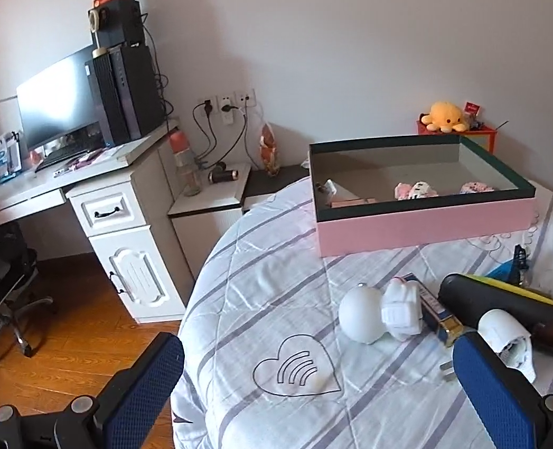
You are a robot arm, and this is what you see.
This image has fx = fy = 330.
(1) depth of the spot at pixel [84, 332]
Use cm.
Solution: 134 centimetres.
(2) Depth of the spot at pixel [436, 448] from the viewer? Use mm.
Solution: 155 millimetres.
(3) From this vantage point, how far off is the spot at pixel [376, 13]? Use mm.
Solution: 1159 millimetres.
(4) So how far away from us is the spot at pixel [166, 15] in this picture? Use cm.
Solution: 119 centimetres.
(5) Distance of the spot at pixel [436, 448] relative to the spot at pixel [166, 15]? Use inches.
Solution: 64 inches.
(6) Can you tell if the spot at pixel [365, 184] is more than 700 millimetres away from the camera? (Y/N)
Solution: N.
